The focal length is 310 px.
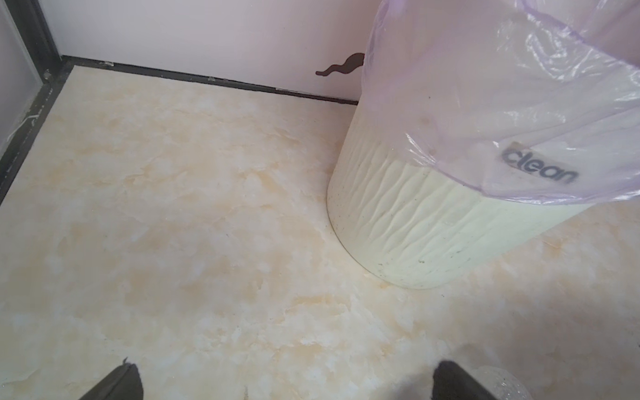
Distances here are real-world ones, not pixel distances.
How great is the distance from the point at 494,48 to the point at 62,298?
0.409 meters

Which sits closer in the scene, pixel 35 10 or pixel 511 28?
pixel 511 28

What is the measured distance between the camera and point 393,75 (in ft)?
0.829

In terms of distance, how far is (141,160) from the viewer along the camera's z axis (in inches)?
15.85

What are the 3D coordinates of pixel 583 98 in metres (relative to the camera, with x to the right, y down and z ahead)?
(0.137, -0.050, 0.183)

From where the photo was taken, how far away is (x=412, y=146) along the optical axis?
25.1 cm

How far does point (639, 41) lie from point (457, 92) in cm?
25.5

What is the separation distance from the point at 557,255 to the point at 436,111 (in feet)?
1.465

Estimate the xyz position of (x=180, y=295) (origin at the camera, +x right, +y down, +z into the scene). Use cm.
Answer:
(-15.5, 9.8, 32.6)

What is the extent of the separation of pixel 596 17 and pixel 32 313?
2.047ft

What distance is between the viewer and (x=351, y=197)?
1.219ft

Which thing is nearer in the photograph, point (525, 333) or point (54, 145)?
point (54, 145)

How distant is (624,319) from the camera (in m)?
0.500

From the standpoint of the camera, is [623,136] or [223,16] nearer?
[623,136]

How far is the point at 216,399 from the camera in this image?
28.6 cm

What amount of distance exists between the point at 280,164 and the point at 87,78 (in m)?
0.333

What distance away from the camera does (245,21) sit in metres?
0.500

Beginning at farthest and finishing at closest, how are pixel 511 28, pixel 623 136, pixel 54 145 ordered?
pixel 54 145 → pixel 623 136 → pixel 511 28

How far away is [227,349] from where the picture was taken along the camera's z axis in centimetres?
31.3

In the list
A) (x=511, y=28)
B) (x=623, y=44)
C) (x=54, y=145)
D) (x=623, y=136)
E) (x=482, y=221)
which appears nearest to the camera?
(x=511, y=28)

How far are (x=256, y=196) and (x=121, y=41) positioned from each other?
1.136 ft

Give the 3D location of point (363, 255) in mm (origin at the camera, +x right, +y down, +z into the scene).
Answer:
(52, 65, 396)

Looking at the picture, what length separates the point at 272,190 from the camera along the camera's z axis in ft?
1.445
